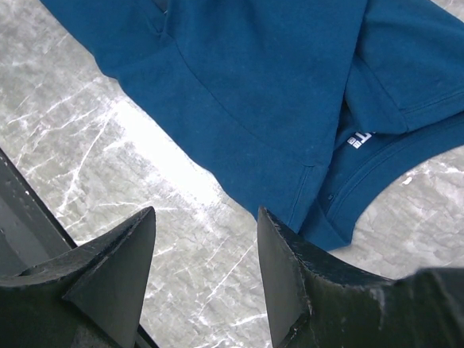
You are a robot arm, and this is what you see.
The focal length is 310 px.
[request] I need the white label located at x=359, y=139 at the t-shirt located at x=257, y=75. Do I move it left or right in the picture?
[reply] left
[request] With respect to the image's vertical axis, is the t-shirt located at x=257, y=75 displaced down or up from the white label located at x=359, y=139?
[reply] up
